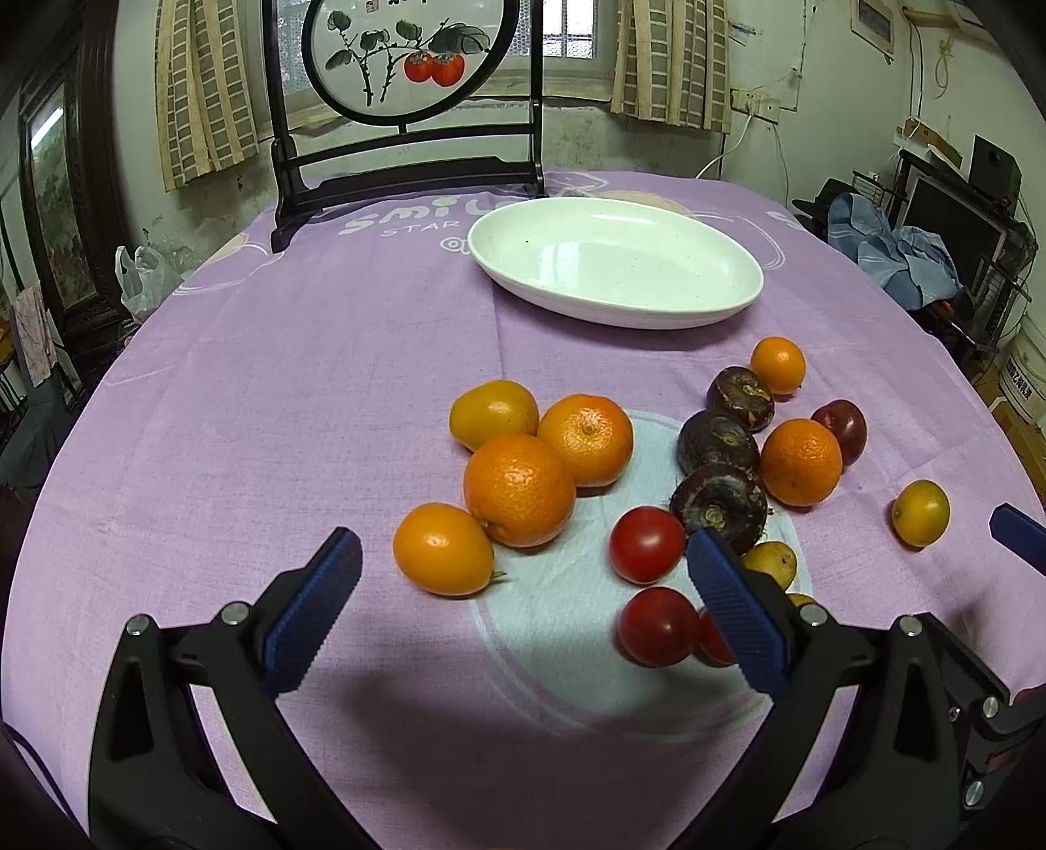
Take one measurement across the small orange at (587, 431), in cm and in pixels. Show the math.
Physical size ≈ 4.2 cm
Endpoints: (561, 399), (621, 473)
Apparent size = sqrt((621 - 561)^2 + (473 - 399)^2) = 95 px
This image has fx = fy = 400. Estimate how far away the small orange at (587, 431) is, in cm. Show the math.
Depth = focal length * physical size / apparent size = 400 * 4.2 / 95 = 17.7 cm
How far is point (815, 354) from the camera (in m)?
0.259
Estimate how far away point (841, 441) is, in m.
0.167
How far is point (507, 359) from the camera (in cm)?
24.5
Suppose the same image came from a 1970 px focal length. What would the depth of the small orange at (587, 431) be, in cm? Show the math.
Depth = focal length * physical size / apparent size = 1970 * 4.2 / 95 = 87.1 cm
